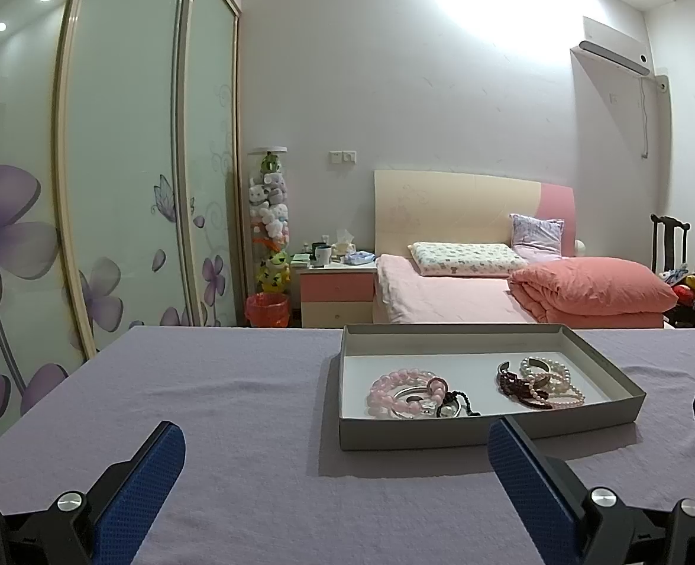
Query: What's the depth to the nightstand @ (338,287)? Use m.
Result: Around 2.103 m
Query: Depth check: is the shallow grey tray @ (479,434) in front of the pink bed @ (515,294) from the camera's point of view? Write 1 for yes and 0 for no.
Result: 1
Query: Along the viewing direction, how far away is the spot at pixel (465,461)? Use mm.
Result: Around 265 mm
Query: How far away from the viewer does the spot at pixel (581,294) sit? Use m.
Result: Around 1.175 m
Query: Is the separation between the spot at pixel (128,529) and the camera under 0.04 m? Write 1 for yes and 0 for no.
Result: 0
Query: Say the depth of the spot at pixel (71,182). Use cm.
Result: Around 74.4 cm
